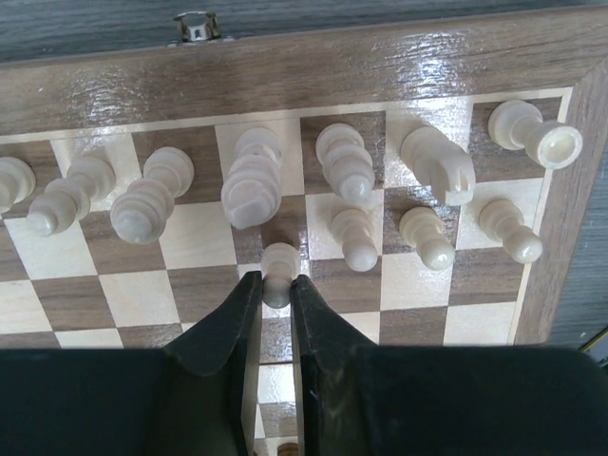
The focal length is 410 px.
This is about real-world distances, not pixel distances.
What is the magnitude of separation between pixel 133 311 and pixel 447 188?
0.143 m

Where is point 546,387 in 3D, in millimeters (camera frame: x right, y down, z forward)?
(19, 12, 33)

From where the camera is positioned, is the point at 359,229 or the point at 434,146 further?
the point at 359,229

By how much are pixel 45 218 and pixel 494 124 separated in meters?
0.149

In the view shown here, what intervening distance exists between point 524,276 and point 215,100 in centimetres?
14.9

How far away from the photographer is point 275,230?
167mm

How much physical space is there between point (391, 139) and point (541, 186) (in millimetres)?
64

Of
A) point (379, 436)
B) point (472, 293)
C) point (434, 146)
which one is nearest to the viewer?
point (379, 436)

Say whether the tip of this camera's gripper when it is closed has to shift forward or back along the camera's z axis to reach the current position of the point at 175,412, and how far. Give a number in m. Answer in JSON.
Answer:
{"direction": "back", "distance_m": 0.106}

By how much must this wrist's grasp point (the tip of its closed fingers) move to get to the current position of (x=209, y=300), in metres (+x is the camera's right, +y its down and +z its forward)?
(-0.032, 0.013, 0.033)

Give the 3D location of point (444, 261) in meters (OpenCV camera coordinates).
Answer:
(0.049, 0.012, 0.145)

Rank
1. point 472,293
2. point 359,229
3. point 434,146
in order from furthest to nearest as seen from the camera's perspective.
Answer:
point 472,293 → point 359,229 → point 434,146

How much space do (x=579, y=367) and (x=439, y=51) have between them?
128 millimetres

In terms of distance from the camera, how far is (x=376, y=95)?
0.145 metres

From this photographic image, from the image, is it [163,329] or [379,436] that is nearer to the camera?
[379,436]

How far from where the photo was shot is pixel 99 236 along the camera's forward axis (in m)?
0.165

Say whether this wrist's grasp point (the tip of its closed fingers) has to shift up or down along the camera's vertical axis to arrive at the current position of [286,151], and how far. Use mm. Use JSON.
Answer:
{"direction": "up", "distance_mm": 48}

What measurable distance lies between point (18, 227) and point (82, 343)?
6.4cm

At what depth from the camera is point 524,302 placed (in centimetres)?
19.0

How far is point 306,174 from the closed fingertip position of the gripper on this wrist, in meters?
0.043

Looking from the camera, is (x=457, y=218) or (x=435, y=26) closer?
(x=435, y=26)

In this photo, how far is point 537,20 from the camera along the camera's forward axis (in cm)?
13.7

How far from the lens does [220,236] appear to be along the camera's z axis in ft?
0.549

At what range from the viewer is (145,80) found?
13.8 centimetres

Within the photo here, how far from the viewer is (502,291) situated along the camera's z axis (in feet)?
0.612

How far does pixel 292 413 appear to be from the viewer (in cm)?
22.0

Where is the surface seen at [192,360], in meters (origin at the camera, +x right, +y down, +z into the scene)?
(-0.020, 0.023, 0.071)
